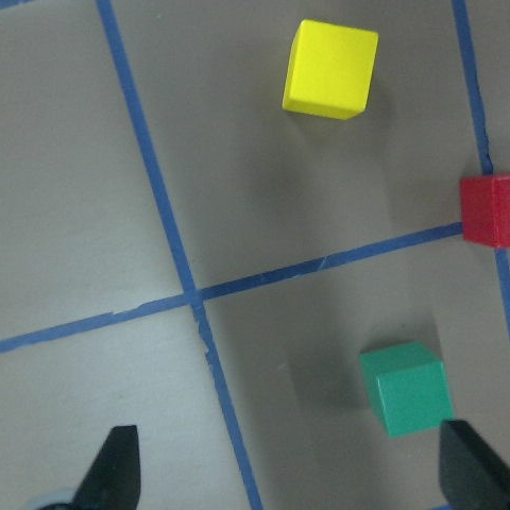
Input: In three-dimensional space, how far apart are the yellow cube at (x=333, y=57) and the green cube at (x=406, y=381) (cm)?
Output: 22.5
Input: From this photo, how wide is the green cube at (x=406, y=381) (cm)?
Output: 5.8
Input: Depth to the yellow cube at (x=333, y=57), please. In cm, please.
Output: 31.0
